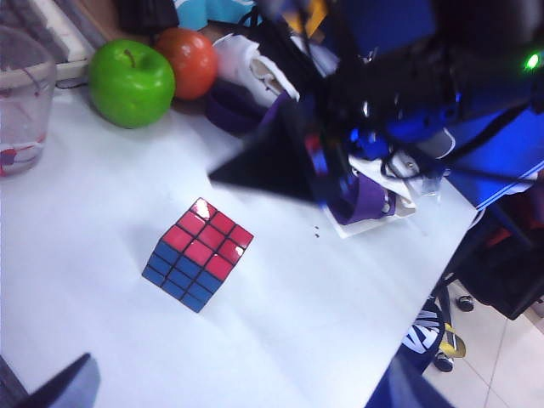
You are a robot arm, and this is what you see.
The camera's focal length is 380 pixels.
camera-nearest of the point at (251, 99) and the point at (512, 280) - the point at (251, 99)
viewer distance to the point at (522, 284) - 115 centimetres
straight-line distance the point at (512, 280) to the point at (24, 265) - 126 centimetres
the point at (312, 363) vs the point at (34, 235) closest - the point at (34, 235)
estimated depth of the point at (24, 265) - 28 centimetres
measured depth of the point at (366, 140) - 24 centimetres
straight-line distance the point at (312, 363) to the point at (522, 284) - 106 centimetres
